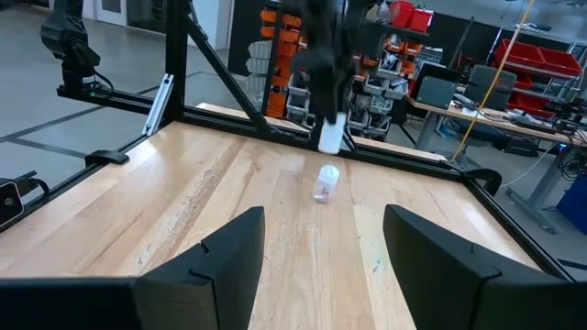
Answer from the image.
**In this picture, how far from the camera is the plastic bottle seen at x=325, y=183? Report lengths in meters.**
0.509

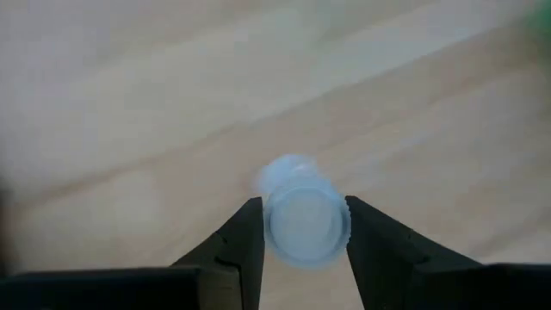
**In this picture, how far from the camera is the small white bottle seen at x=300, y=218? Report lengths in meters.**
0.098

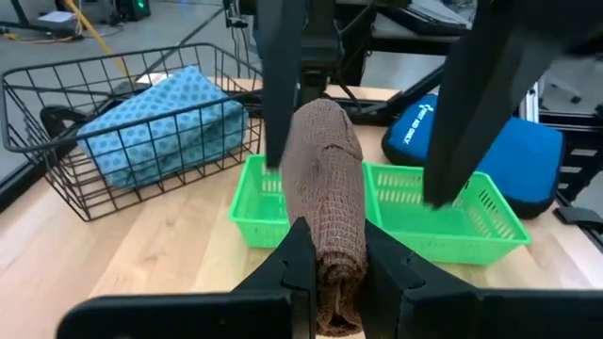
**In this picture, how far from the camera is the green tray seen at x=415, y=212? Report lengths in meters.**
0.403

